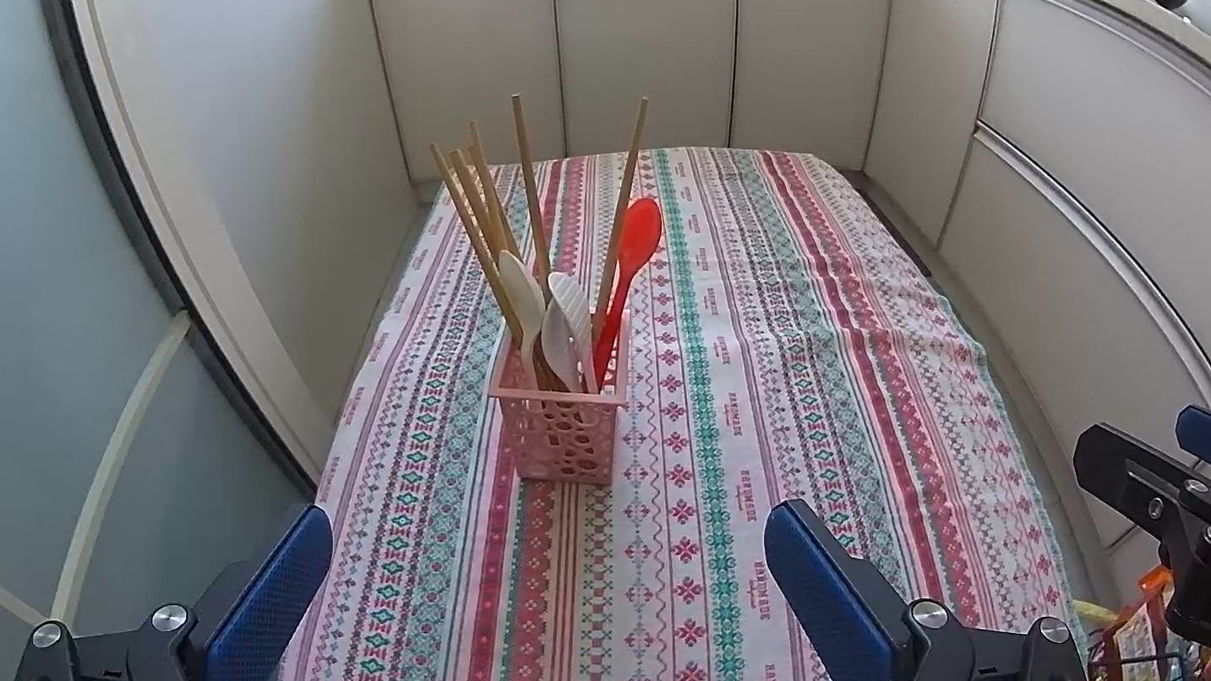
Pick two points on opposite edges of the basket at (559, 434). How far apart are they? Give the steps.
Physical size ≈ 7.7 cm
Edges: (491, 395), (627, 399)
Size in the image = √((627 - 491)² + (399 - 395)²) = 136 px
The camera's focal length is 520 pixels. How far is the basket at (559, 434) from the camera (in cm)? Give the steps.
Depth = focal length × physical size / size in the image = 520 × 7.7 / 136 = 29.4 cm
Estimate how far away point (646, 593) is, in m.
0.302
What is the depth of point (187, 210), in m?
0.322
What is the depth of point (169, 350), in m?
0.314
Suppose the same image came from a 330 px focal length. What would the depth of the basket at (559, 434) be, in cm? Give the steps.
Depth = focal length × physical size / size in the image = 330 × 7.7 / 136 = 18.7 cm
